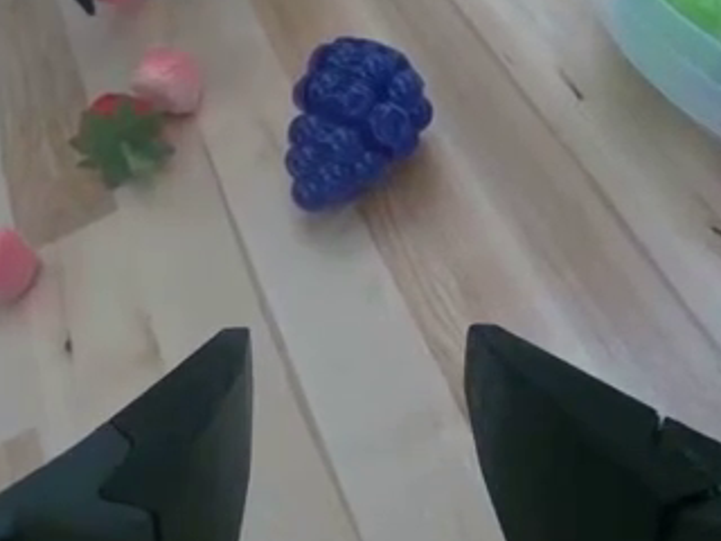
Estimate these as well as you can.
Which is the closer of the two, the spot at pixel (433, 102) or the spot at pixel (408, 107)? Answer in a sentence.
Answer: That's the spot at pixel (408, 107).
Could you work out the distance between the spot at pixel (149, 447) and the red strawberry located at (120, 138)? Tell me briefly.
Answer: Around 0.235 m, point to point.
What margin of depth does the spot at pixel (604, 102) have over the spot at pixel (149, 447)? Tell me briefly.
Answer: About 0.210 m further away.
What is the distance between the camera and the red strawberry located at (120, 138)? Answer in a sentence.
Answer: The red strawberry located at (120, 138) sits about 0.279 m away.
Estimate the camera's range to the spot at pixel (375, 5). Answer in a sentence.
Answer: I'd say 0.318 m.
Please tell me the depth of the spot at pixel (650, 463) as seen from the camera. Answer in a sentence.
Answer: The camera is 0.068 m from the spot at pixel (650, 463).
Let me check the distance from the spot at pixel (433, 102) to the spot at pixel (408, 107). Tell me briefly.
Answer: ~0.044 m
